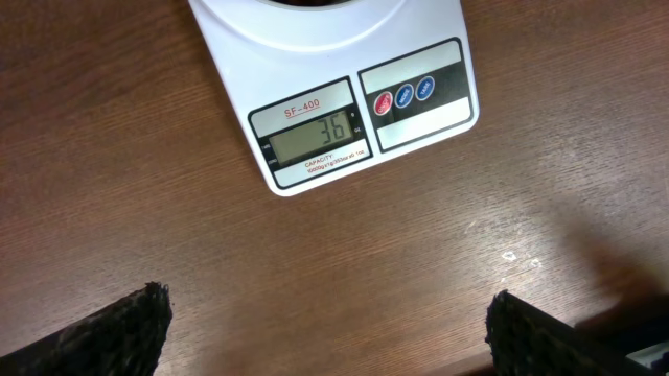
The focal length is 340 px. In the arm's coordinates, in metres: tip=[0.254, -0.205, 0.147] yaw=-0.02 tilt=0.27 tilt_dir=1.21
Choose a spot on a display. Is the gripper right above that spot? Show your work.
Display: at (321, 134)
Spot straight below the gripper: (314, 190)
Offset right in the picture ≈ 0.004 m
Offset up in the picture ≈ 0.041 m
Picture right, in the arm's axes = (cos(yaw), sin(yaw)) = (cos(-0.02), sin(-0.02)) = (1.000, -0.020)
Picture up, in the arm's axes = (-sin(yaw), cos(yaw)) = (0.020, 1.000)
Move = offset right · picture right + offset up · picture up = 0.004 · (1.000, -0.020) + 0.041 · (0.020, 1.000) = (0.005, 0.041) m
Target = tip + move = (0.254, -0.205) + (0.005, 0.041) = (0.259, -0.164) m
Length of the move = √(0.005² + 0.041²) = 0.041 m
Lined up (within 0.02 m)? 0.041 ≥ 0.02, so no
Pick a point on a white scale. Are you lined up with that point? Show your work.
White scale: at (347, 73)
Spot straight below the gripper: (314, 190)
Offset right in the picture ≈ 0.019 m
Offset up in the picture ≈ 0.079 m
Picture right, in the arm's axes = (cos(yaw), sin(yaw)) = (cos(-0.02), sin(-0.02)) = (1.000, -0.020)
Picture up, in the arm's axes = (-sin(yaw), cos(yaw)) = (0.020, 1.000)
Move = offset right · picture right + offset up · picture up = 0.019 · (1.000, -0.020) + 0.079 · (0.020, 1.000) = (0.021, 0.079) m
Target = tip + move = (0.254, -0.205) + (0.021, 0.079) = (0.275, -0.126) m
Length of the move = √(0.021² + 0.079²) = 0.082 m
Lined up (within 0.02 m)? 0.082 ≥ 0.02, so no
